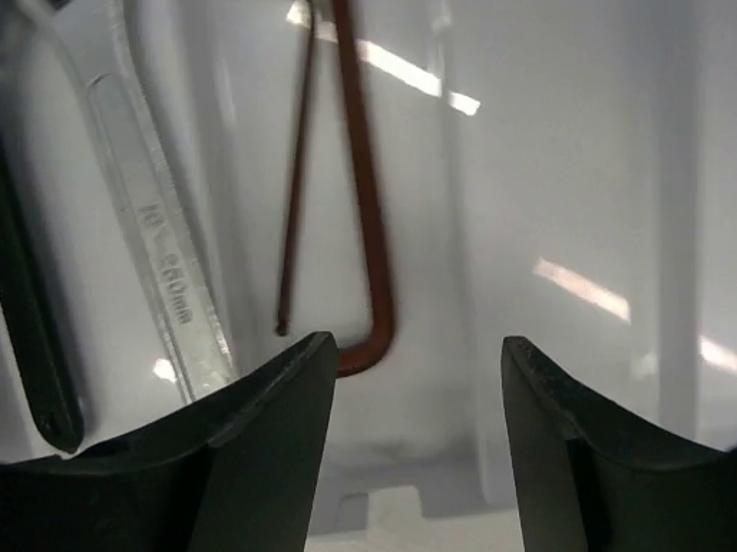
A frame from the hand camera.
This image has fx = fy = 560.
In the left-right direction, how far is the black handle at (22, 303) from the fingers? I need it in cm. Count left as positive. +14.3
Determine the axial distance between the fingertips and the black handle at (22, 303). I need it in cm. 3.7
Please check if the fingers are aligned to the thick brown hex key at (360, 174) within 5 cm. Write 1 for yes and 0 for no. 1
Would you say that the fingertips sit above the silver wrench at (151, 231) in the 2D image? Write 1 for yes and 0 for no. 0
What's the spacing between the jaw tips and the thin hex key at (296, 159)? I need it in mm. 88
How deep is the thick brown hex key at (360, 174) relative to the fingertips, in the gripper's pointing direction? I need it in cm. 7.3
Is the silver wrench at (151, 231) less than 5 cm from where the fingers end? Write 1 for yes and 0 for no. 0
